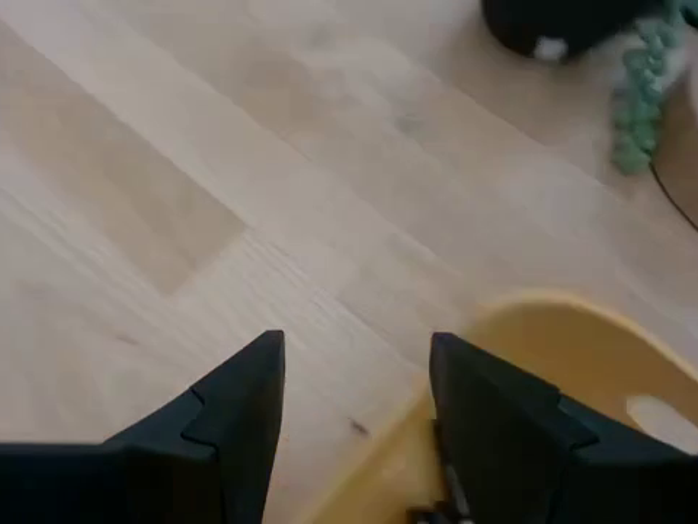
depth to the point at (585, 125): 26.5 cm
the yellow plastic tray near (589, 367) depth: 13.5 cm
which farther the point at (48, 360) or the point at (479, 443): the point at (48, 360)
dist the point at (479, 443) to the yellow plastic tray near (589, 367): 6.9 cm
